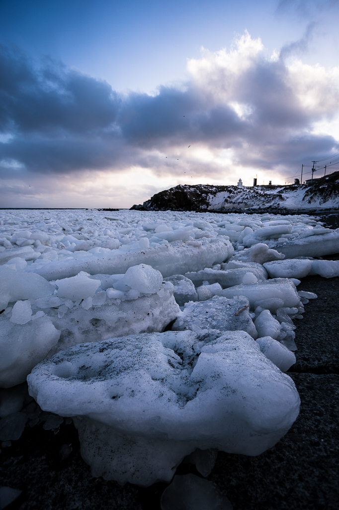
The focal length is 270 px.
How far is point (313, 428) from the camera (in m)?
1.075
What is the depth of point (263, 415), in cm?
95.2
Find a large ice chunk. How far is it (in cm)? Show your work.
Position in the image: (166, 400)
Endpoints: (38, 402), (298, 398)
Apparent span = sqrt((298 - 38)^2 + (402 - 398)^2) = 260 px
Actual span ≈ 100.0 cm
Distance from the camera = focal length * actual span / apparent span = 270 * 100.0 / 260 = 103.8 cm
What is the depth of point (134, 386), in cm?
106.6
